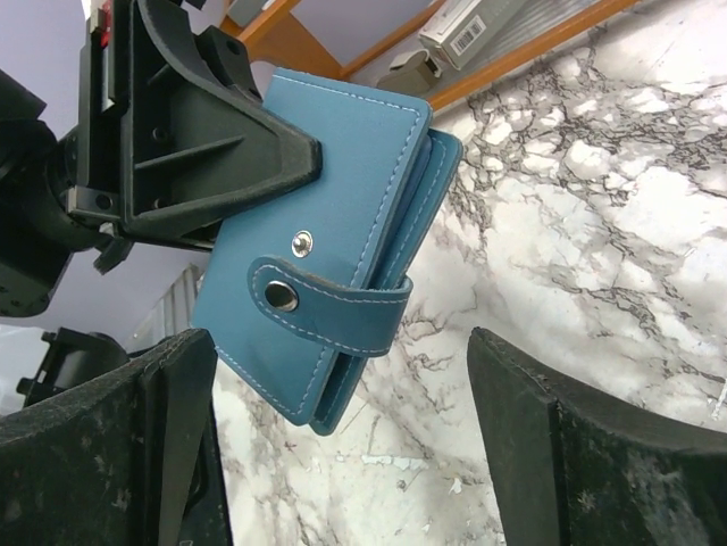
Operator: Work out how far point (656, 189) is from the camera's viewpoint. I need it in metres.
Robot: about 0.27 m
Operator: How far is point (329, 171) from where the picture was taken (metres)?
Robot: about 0.15 m
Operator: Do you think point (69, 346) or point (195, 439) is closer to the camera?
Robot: point (195, 439)
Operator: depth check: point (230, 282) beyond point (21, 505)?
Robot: yep
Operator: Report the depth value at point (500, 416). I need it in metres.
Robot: about 0.12 m
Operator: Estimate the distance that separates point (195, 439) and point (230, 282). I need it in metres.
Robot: about 0.06 m
